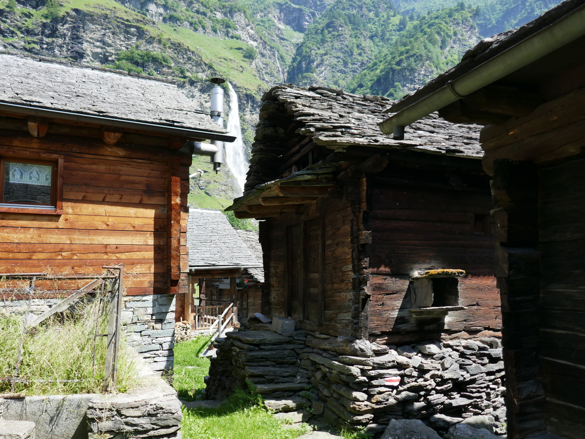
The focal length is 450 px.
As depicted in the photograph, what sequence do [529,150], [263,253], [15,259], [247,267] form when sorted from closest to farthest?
[529,150] → [15,259] → [263,253] → [247,267]

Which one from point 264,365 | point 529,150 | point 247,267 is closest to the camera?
point 529,150

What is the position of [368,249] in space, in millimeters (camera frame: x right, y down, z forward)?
(1268, 499, 7551)

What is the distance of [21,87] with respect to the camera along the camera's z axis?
299 inches

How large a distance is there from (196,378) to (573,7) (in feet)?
36.8

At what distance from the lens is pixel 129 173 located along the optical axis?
8.27 m

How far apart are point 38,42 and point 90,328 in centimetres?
8173

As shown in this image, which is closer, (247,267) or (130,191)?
(130,191)

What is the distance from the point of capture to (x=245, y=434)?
664 cm

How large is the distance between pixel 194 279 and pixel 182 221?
40.6 ft

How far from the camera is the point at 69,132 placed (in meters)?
7.79

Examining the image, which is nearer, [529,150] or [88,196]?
[529,150]

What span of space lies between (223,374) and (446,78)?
8.30 meters

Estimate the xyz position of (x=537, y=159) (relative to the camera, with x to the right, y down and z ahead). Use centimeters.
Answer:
(193, -47, 356)

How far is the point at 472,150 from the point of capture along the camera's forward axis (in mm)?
7586

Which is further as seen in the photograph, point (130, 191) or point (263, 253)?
point (263, 253)

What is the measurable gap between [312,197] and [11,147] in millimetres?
5115

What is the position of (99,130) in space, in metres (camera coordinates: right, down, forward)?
(-3.42, -1.57, 7.99)

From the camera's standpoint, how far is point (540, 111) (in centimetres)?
343

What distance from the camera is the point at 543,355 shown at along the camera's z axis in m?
3.52

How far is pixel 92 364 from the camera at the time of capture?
4.72 meters

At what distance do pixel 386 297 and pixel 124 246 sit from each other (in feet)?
15.5

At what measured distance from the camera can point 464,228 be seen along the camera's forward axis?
841 cm
